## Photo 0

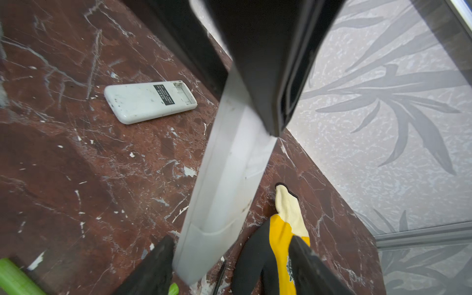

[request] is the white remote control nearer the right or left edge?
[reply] left
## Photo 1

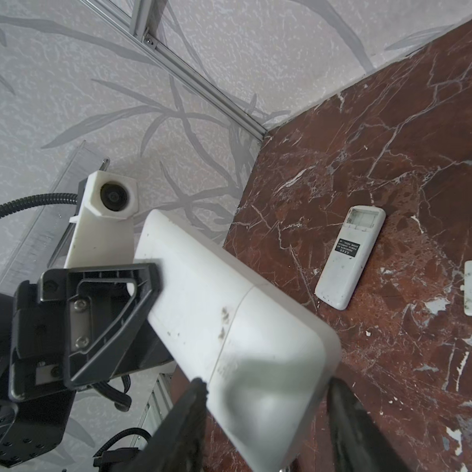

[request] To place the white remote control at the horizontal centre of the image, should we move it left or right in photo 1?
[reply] left
